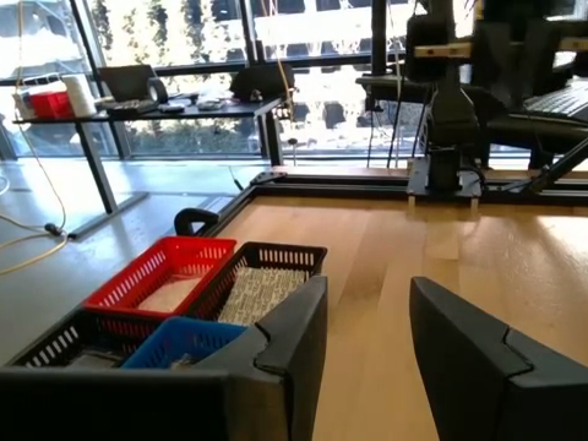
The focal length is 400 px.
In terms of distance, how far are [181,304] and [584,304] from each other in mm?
436

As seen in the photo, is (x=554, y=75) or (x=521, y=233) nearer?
(x=554, y=75)

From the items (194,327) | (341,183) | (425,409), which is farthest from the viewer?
(341,183)

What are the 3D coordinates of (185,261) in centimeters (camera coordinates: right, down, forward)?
(-14.5, 5.6, 55.1)

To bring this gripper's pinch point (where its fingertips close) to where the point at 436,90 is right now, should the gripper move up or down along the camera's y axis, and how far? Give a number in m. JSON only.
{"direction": "up", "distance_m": 0.235}

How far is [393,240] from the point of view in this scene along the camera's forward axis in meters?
0.584

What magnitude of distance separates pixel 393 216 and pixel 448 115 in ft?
0.606

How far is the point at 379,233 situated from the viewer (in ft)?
1.996

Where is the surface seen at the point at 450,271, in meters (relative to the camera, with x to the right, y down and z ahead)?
(0.203, 0.066, 0.498)

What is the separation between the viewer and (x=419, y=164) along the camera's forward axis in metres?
0.781

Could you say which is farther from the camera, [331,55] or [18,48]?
[18,48]

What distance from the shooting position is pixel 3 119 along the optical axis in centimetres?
401.6

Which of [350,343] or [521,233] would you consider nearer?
[350,343]

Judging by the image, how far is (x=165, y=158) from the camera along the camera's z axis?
3786mm

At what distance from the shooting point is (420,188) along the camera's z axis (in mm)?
695

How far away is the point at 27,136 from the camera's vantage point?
12.976 feet

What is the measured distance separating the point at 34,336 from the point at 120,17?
2609mm

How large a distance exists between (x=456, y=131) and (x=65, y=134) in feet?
13.328

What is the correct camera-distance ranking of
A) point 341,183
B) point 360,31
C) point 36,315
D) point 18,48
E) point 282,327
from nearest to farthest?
point 282,327, point 341,183, point 36,315, point 360,31, point 18,48

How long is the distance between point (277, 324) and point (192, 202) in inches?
119.38

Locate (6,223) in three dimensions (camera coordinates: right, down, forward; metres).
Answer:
(-2.067, 0.024, 3.048)

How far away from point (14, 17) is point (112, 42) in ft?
2.902

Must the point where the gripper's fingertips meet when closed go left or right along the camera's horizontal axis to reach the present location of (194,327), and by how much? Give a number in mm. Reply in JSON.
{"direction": "left", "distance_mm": 113}

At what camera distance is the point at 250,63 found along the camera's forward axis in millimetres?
3163

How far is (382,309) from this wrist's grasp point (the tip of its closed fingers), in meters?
0.360

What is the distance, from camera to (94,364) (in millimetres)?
370

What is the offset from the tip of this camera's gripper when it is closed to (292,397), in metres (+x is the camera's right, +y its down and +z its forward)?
(-0.021, 0.007, -0.047)
